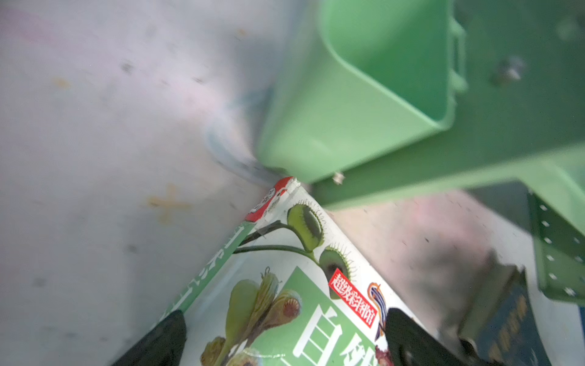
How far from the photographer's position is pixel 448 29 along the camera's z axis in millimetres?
88

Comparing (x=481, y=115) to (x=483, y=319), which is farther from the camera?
(x=483, y=319)

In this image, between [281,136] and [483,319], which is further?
[483,319]

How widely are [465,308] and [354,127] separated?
0.976 ft

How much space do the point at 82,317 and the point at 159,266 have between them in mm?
38

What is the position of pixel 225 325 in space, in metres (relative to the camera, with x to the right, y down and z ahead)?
(-0.031, 0.060, 0.106)

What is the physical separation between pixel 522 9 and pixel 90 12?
219 mm

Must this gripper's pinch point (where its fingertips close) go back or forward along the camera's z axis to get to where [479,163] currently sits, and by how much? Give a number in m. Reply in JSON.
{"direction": "back", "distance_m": 0.018}

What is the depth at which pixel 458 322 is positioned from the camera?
24.2 centimetres

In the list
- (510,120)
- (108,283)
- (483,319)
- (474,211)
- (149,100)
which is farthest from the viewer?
(474,211)

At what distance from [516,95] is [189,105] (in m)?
0.167

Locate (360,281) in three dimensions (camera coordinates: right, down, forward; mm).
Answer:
(54, 54, 146)

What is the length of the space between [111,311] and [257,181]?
0.108 metres

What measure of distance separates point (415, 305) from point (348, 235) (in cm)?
11.0

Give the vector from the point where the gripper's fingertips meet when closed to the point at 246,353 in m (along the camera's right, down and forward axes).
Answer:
(-0.019, 0.022, 0.011)

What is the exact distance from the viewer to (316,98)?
7.9 centimetres

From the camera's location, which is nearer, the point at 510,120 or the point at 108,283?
the point at 510,120

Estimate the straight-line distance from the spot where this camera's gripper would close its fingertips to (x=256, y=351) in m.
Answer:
0.030

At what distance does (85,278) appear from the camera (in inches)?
4.13

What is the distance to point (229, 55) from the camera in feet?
0.532

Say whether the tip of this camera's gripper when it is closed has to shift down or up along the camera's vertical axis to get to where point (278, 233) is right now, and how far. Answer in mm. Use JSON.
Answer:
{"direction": "up", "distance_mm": 31}

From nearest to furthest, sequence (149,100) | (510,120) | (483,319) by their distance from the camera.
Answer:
(510,120) → (149,100) → (483,319)

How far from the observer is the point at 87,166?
11.3 cm

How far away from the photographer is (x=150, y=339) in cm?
7.0

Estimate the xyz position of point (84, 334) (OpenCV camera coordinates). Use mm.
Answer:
(-100, 62, 101)

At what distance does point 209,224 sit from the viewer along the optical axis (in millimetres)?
135

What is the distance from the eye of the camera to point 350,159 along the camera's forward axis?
0.374 feet
